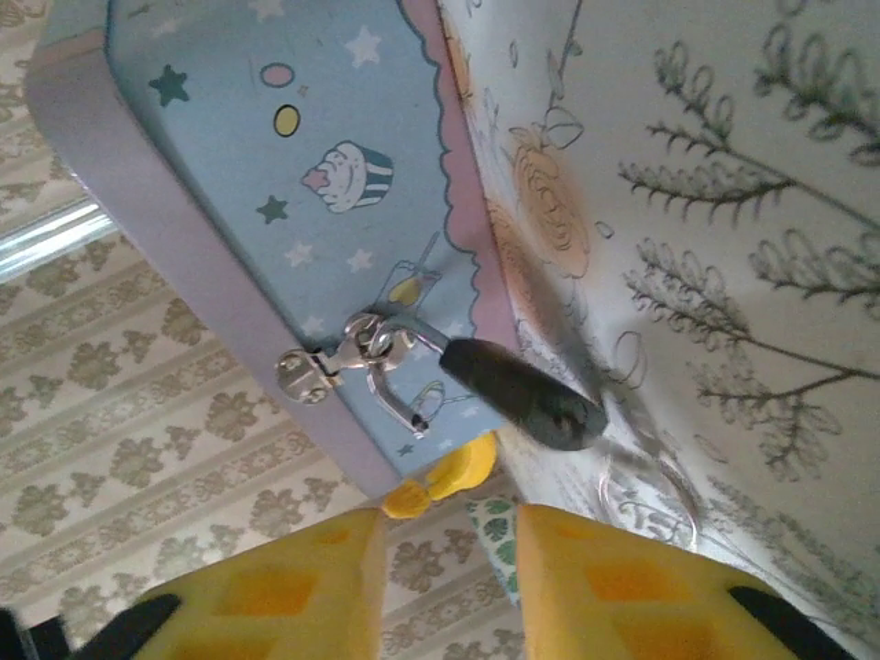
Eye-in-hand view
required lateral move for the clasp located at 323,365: Left
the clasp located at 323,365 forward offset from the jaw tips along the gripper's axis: 5.8 cm
